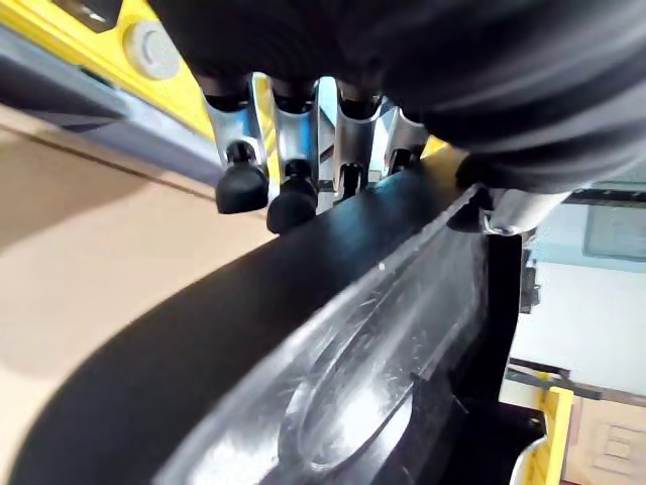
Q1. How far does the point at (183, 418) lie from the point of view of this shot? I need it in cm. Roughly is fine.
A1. roughly 7 cm

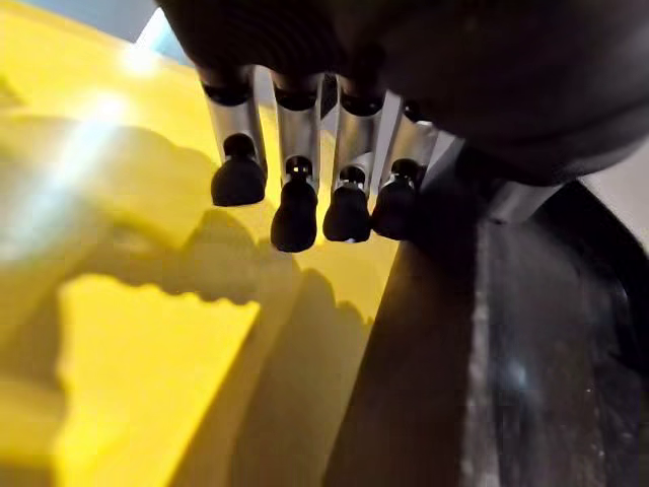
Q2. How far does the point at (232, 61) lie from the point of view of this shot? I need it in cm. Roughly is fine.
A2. roughly 7 cm

